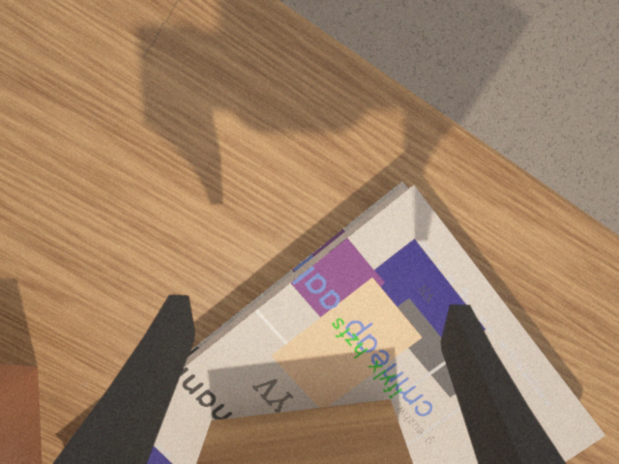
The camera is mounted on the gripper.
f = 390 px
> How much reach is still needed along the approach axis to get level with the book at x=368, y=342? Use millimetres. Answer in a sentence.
Depth-wise, along the approach, the book at x=368, y=342 lies in front of the fingers by 28 mm.
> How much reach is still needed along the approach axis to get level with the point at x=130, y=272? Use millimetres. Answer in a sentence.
Depth-wise, along the approach, the point at x=130, y=272 lies in front of the fingers by 47 mm.
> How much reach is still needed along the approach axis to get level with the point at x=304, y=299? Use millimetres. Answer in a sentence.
Depth-wise, along the approach, the point at x=304, y=299 lies in front of the fingers by 32 mm.
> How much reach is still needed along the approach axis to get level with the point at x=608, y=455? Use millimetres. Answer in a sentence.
Depth-wise, along the approach, the point at x=608, y=455 lies in front of the fingers by 30 mm.
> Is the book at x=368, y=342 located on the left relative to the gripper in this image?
nope
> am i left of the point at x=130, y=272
nope
